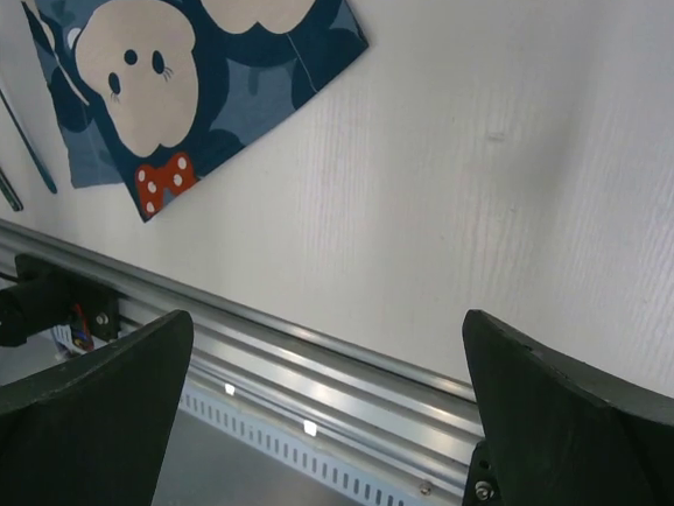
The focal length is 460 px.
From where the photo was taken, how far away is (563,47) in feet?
0.791

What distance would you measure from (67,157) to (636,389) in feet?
1.821

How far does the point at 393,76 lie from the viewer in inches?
11.47

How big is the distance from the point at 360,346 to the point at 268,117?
194mm

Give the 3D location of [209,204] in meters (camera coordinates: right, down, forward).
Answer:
(-0.113, -0.043, 0.405)

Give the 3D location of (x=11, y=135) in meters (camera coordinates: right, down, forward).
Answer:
(-0.389, -0.140, 0.539)

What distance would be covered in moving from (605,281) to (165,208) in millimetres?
370

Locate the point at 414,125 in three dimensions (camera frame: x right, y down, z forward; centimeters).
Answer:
(5.0, -8.2, 29.4)

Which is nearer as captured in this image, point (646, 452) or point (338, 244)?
point (646, 452)

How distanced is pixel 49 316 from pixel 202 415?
0.718 feet

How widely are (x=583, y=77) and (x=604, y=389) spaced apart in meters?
0.214

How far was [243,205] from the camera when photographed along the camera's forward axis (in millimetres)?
386

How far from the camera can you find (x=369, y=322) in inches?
13.97

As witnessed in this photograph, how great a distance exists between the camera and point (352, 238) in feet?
1.117

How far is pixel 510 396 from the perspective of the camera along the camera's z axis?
0.362 feet

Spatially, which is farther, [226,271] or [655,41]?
[226,271]

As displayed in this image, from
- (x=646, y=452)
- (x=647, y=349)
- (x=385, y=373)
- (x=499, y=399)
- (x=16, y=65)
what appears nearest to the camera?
(x=646, y=452)

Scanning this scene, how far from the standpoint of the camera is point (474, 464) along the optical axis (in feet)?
1.104

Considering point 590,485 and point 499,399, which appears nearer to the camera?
point 590,485

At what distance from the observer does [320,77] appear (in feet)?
1.035

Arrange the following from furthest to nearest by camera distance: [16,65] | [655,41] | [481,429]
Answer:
[16,65] > [481,429] > [655,41]

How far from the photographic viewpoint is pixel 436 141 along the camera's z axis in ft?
0.950

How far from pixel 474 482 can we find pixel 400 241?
0.191 metres
